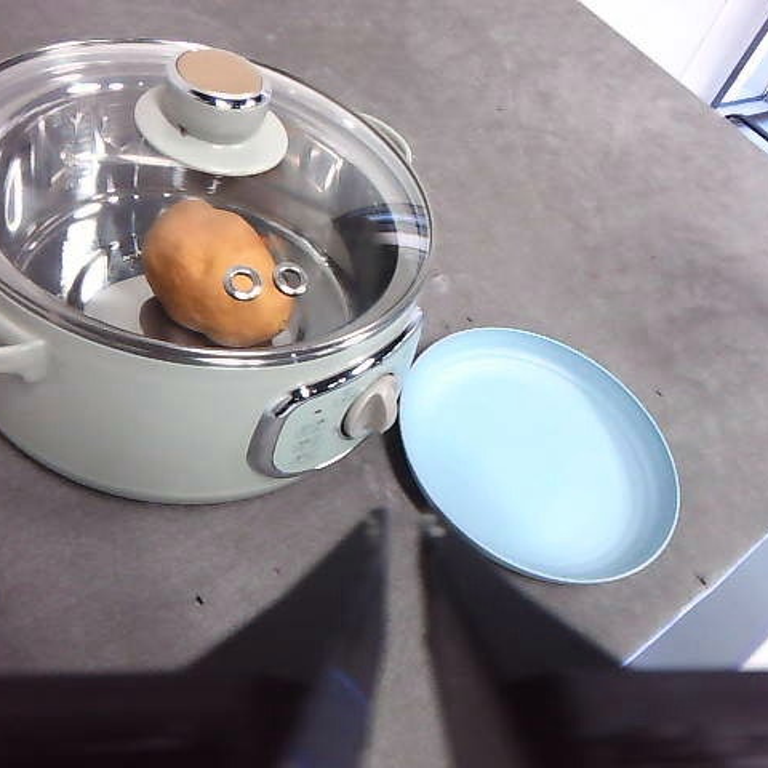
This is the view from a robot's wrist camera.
Q1. Tell me if the knob seen at (372, 412) is further right than the fingers. Yes or no?
A1. no

Q2. State the gripper-frame displacement from the fingertips to the orange-brown potato. Reply in plain English.
A2. Your fingertips get to the orange-brown potato if you move the hand 107 millimetres to the left, 10 millimetres up and 265 millimetres forward.

Q3. Give the distance from the end effector fingertips to the plate seen at (532, 448). Reply in plain English.
A3. The Euclidean distance from the gripper fingertips to the plate seen at (532, 448) is 374 millimetres.

